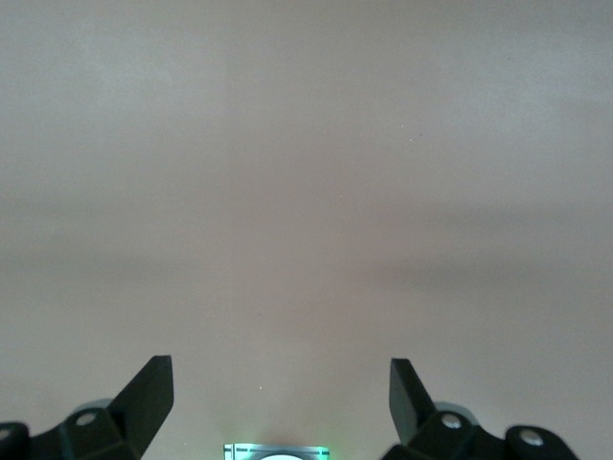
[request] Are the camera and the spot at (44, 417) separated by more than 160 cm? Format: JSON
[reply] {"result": false}
